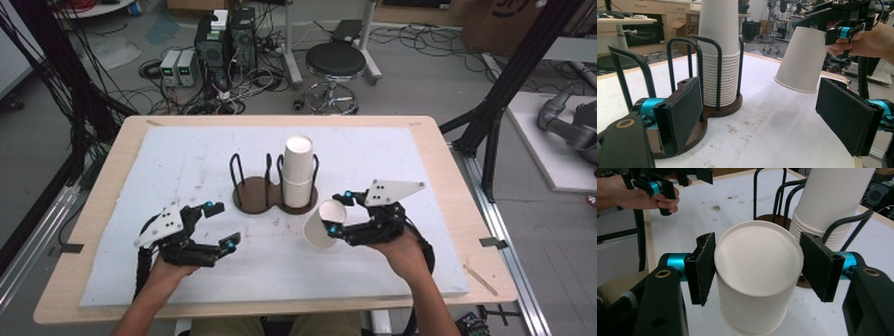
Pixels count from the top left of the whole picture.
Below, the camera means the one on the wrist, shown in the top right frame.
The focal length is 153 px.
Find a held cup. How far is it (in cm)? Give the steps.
Pixel: (802, 59)
Opposite edges: (793, 90), (810, 28)
Size in pixels = sqrt((810 - 793)**2 + (90 - 28)**2) = 64 px
True size ~ 9.6 cm
Distance from the camera = focal length * true size / size in pixels = 153 * 9.6 / 64 = 22.9 cm
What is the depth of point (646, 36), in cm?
240.0
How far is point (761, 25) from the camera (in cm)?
420.7
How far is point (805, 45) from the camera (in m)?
0.230
